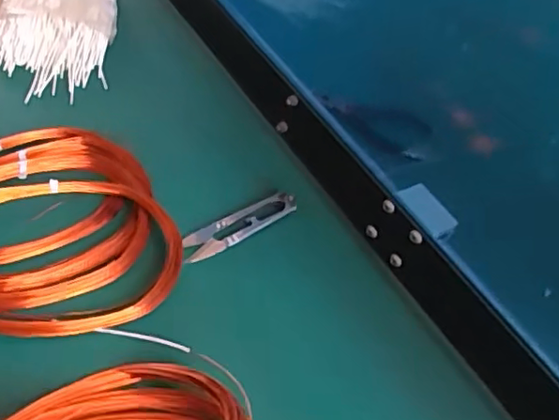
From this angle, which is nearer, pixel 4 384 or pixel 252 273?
pixel 4 384

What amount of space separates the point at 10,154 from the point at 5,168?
0.065 feet

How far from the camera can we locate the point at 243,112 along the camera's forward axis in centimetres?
51.2

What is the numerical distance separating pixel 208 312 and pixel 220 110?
0.631 feet

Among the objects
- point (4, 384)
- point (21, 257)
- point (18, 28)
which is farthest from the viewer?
point (18, 28)

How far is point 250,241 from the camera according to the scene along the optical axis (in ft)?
1.447

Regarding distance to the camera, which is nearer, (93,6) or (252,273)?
(252,273)

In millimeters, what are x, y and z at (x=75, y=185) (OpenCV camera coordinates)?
(-145, -17, 401)

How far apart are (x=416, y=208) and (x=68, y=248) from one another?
0.776ft

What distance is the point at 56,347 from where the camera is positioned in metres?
0.355

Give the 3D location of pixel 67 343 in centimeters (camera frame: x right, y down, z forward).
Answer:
(-13.4, 8.6, 35.8)

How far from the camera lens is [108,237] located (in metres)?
0.406

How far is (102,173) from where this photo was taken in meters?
0.421

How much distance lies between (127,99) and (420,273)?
0.276 m

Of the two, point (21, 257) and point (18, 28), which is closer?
point (21, 257)

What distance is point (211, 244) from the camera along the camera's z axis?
1.411 ft

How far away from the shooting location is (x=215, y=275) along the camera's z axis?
16.40 inches

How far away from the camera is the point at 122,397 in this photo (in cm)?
34.0

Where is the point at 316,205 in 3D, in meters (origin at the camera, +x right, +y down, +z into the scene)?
(0.024, -0.004, 0.471)

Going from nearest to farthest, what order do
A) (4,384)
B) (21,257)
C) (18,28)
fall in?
1. (4,384)
2. (21,257)
3. (18,28)

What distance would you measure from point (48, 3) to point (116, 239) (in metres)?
0.257

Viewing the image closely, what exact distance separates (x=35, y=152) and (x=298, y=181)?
205 mm

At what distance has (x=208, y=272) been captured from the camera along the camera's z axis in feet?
1.367
